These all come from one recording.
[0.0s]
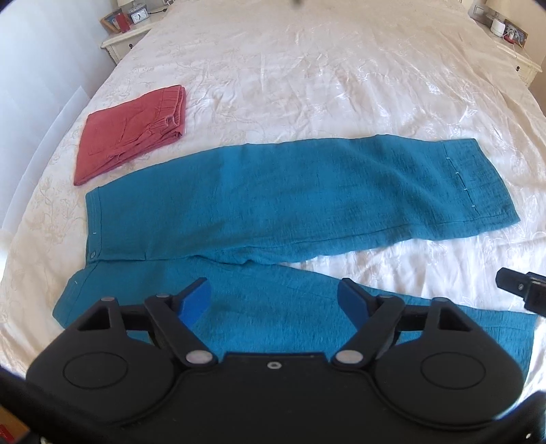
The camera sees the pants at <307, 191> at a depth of 0.407 m.
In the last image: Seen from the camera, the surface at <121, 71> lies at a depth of 0.644 m.
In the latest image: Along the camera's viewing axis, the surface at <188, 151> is 0.467 m out.
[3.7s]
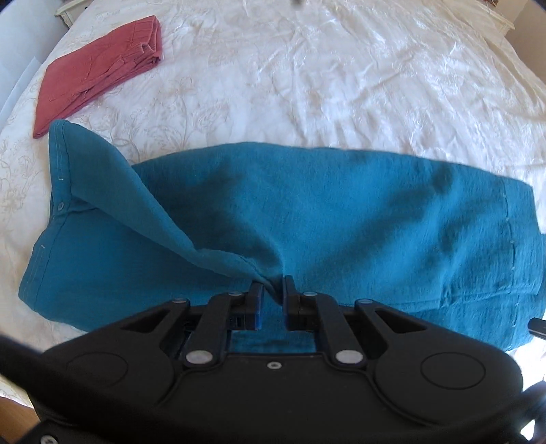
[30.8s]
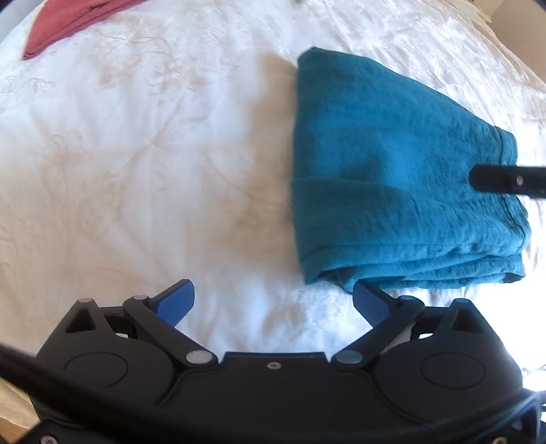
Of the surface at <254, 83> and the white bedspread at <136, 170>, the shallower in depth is the white bedspread at <136, 170>.
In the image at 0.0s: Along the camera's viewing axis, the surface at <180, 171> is 0.423 m out.
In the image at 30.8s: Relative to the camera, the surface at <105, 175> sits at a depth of 0.181 m.
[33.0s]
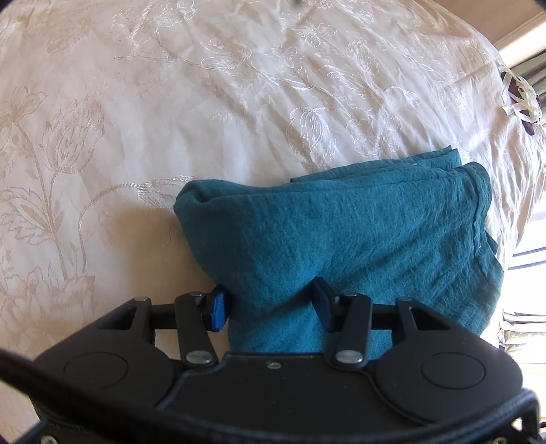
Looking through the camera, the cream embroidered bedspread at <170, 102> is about 0.151 m away.
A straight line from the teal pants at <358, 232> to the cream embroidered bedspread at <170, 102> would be 0.153 m long.
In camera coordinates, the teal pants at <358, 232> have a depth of 0.154 m.
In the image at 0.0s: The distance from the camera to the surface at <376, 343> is 0.066 m.
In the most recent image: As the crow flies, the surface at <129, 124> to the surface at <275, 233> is 0.122 m.
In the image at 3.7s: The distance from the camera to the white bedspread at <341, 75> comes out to 0.349 m.
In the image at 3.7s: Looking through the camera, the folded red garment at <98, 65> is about 0.328 m away.
